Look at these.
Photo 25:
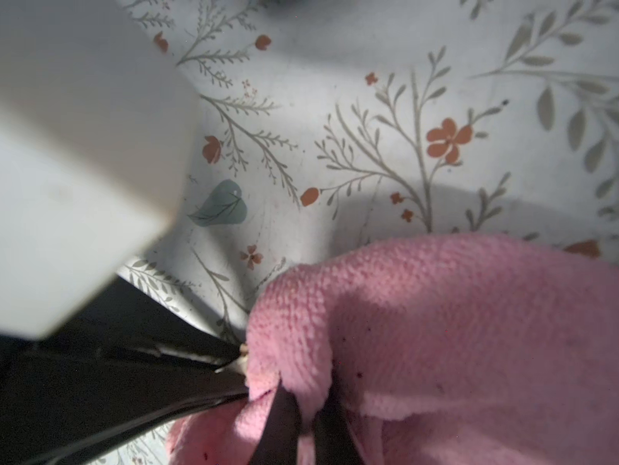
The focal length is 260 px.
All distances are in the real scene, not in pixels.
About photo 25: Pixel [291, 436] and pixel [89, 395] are 2 in apart.
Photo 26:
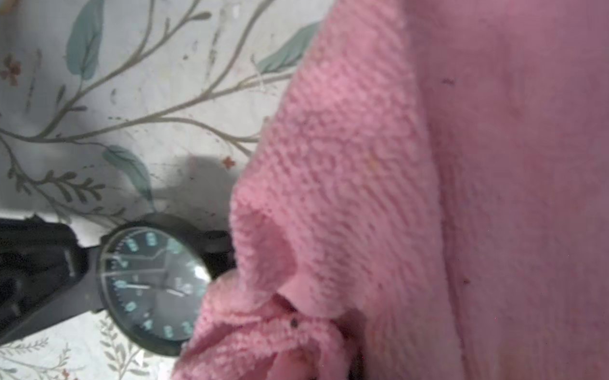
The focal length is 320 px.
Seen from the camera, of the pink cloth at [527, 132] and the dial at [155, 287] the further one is the dial.
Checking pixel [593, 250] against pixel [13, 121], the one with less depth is pixel [593, 250].
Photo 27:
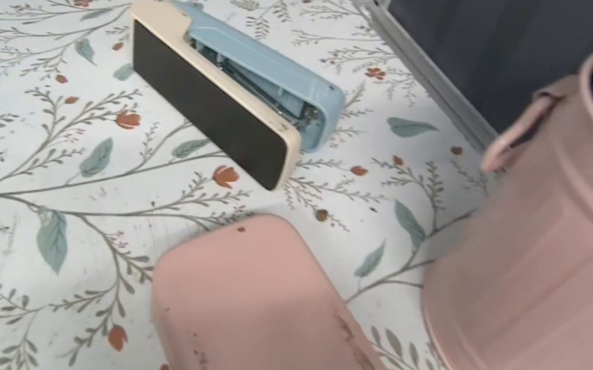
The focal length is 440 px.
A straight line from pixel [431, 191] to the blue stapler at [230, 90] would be 5 in long.
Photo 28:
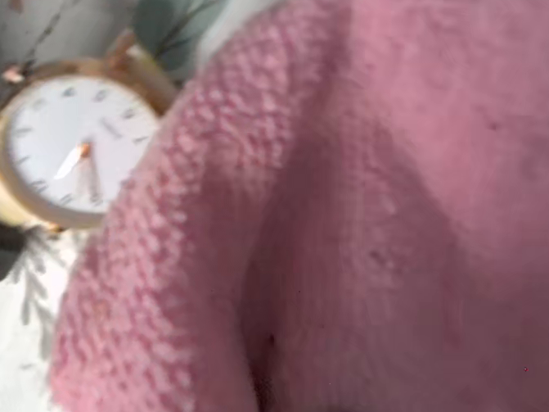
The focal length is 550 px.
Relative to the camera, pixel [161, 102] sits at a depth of 4 in.
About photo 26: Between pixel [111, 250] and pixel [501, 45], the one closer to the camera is pixel [501, 45].
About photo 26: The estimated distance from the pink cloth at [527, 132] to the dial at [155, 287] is 4 in.
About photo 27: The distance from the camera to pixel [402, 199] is 11 in.
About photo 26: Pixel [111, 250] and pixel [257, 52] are 3 in apart.
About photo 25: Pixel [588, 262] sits 3 in from the camera.
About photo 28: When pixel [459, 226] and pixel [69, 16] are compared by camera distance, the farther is pixel [69, 16].
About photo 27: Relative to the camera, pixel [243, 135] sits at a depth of 10 in.
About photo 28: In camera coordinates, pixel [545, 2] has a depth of 3 in.
